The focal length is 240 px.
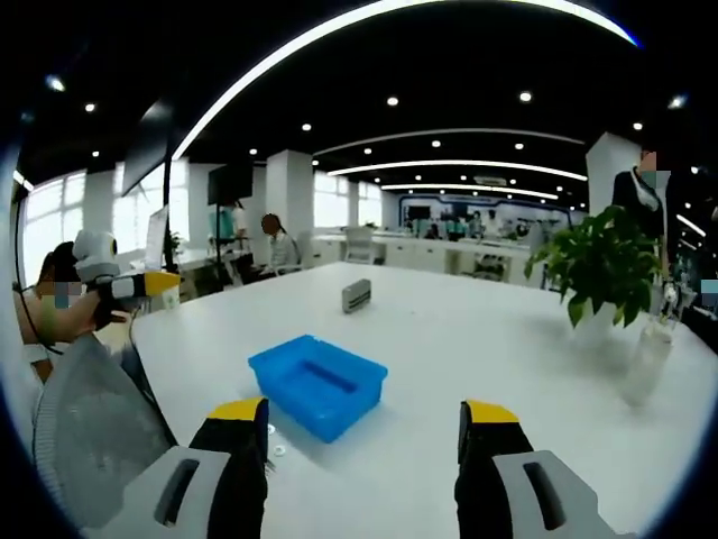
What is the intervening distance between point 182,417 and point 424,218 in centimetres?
581.8

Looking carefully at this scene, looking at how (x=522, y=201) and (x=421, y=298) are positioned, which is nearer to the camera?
(x=421, y=298)

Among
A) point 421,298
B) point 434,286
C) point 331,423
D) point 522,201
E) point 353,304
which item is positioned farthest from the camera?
point 522,201

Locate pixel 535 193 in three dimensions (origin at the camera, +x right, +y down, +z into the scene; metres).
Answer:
(3.972, -2.158, 4.022)

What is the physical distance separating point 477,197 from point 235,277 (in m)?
5.207

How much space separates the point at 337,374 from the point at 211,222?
6.605ft

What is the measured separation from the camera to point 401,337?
493mm

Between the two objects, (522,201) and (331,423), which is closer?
(331,423)

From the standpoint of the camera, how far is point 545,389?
0.910 feet

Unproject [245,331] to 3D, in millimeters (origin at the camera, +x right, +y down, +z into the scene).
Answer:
(-271, 101, 496)

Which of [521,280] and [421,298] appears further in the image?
[521,280]

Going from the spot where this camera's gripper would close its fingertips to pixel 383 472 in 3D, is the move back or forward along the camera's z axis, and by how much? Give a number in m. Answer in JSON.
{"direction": "forward", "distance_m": 0.065}

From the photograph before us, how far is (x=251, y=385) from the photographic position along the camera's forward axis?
319 millimetres

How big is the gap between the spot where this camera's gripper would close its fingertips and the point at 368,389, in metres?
0.147

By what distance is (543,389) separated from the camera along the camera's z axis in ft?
0.914

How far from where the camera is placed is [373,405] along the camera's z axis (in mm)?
289

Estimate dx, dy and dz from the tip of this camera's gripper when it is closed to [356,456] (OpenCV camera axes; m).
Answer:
(-0.010, 0.122, 0.086)

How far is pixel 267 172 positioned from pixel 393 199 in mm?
3288

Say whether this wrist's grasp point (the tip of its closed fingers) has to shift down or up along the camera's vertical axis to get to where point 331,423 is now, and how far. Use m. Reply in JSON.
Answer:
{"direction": "down", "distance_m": 0.081}

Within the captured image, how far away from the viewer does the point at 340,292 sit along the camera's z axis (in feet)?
2.669

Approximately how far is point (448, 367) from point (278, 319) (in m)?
0.419

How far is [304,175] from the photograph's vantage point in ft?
13.241

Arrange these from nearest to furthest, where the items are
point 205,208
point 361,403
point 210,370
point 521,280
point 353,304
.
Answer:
point 361,403, point 210,370, point 353,304, point 521,280, point 205,208

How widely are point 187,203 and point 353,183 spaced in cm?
405.9

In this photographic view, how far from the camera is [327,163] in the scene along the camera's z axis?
5.023m

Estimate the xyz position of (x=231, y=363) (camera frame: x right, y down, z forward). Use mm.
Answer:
(-239, 138, 372)

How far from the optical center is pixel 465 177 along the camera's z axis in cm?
488.2
